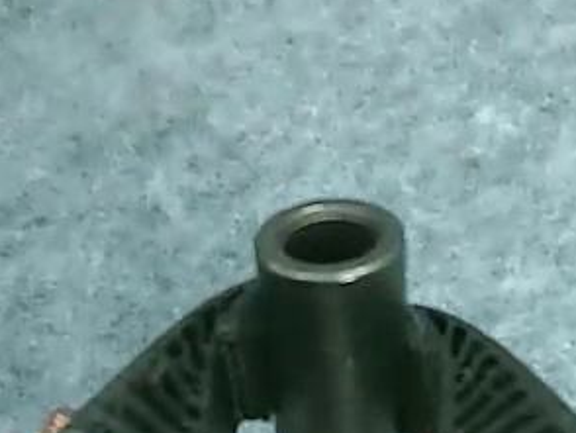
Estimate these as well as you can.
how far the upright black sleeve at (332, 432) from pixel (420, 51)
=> Just about 8.0 centimeters.
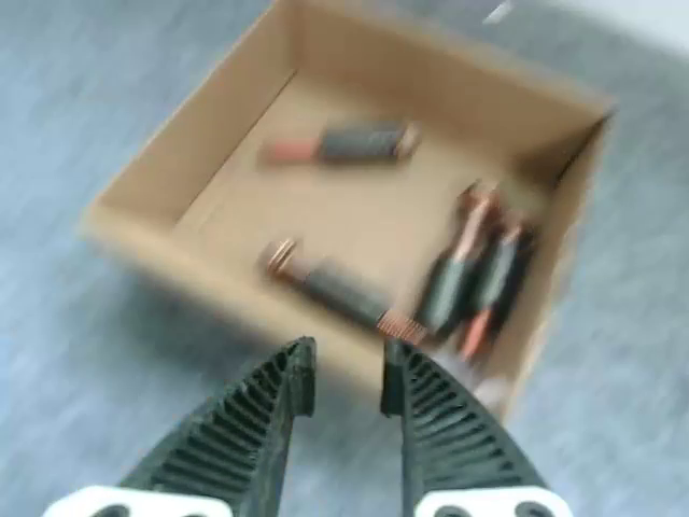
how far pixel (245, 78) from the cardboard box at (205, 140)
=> Just about 3.5 centimeters.
